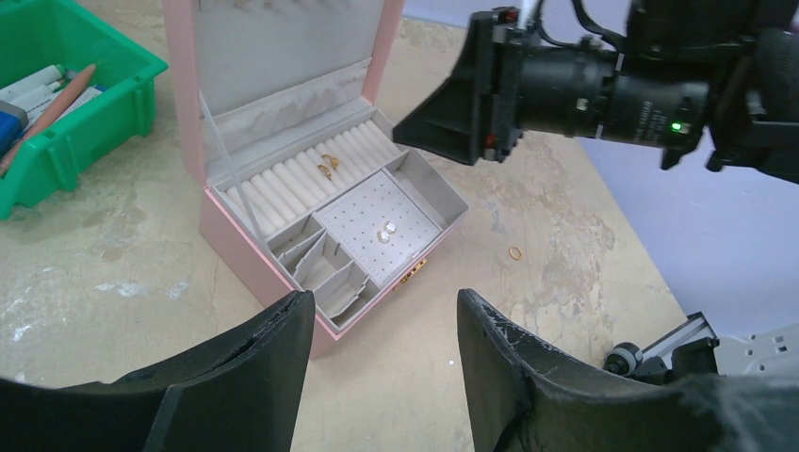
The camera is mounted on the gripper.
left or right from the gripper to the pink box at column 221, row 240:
left
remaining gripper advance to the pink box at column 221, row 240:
162 mm
